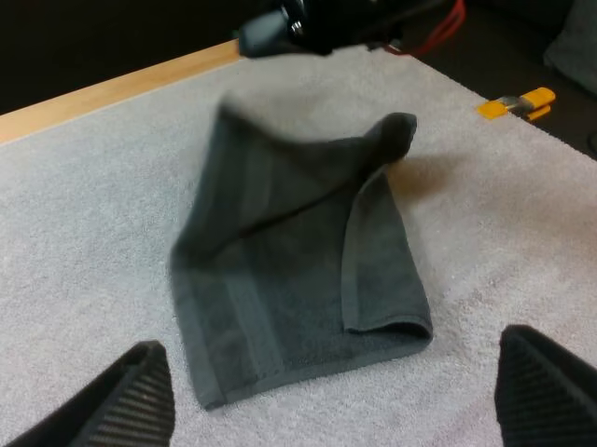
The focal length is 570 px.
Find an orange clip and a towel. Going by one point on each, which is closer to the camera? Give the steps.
Orange clip: at (517, 102), depth: about 73.3 cm
Towel: at (281, 271), depth: about 49.8 cm
Depths: 49.8 < 73.3
Answer: towel
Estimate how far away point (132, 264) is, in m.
0.492
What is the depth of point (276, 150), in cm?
60.6
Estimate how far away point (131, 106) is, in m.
0.643
